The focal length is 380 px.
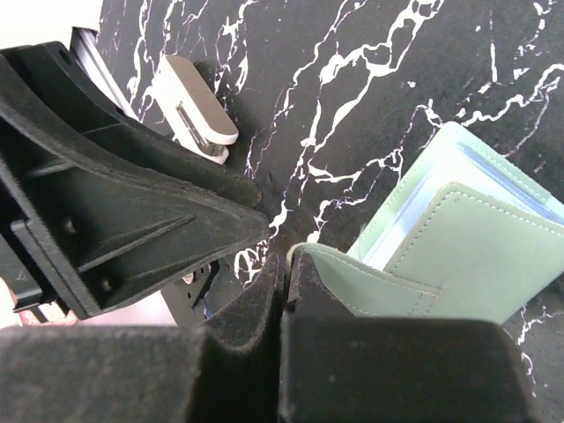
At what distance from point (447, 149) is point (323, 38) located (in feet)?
0.366

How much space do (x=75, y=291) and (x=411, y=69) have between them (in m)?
0.189

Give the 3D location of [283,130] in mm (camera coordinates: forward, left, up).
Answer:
(273, -1, 57)

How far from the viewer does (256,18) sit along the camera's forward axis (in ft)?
0.922

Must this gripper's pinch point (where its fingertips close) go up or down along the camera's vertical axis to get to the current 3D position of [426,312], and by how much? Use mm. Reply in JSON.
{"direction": "down", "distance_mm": 22}

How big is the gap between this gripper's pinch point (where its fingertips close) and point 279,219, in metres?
0.136

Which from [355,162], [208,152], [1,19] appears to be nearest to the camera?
[355,162]

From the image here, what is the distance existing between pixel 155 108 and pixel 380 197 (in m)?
0.280

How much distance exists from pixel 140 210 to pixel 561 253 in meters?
0.165

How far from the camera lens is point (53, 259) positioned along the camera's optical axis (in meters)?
0.147

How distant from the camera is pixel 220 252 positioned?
177 millimetres

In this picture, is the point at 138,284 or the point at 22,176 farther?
the point at 138,284

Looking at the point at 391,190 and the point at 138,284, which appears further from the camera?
the point at 391,190

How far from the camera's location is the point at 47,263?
14.8 centimetres

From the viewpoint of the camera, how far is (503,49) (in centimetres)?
16.5

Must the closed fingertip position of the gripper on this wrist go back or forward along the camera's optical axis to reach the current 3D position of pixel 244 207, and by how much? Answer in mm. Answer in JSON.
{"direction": "forward", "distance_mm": 25}

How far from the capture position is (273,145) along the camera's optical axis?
281 mm

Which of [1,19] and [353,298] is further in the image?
[1,19]

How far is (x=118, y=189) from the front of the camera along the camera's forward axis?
0.504 ft

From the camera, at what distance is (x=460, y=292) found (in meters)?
0.145

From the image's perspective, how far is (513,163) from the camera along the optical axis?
0.545ft

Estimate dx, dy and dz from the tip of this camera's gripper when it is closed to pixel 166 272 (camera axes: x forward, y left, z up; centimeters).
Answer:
(2.5, 5.4, -0.8)

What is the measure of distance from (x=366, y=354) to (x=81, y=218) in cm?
15.2

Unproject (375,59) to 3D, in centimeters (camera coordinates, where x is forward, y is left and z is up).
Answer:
(21.3, -5.3, 8.6)

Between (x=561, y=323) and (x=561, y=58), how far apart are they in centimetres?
11.4

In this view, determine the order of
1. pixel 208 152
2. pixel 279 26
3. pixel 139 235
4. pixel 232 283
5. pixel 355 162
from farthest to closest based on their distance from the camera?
1. pixel 232 283
2. pixel 208 152
3. pixel 279 26
4. pixel 355 162
5. pixel 139 235

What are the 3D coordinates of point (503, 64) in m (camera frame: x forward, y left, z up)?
(0.166, -0.100, 0.067)
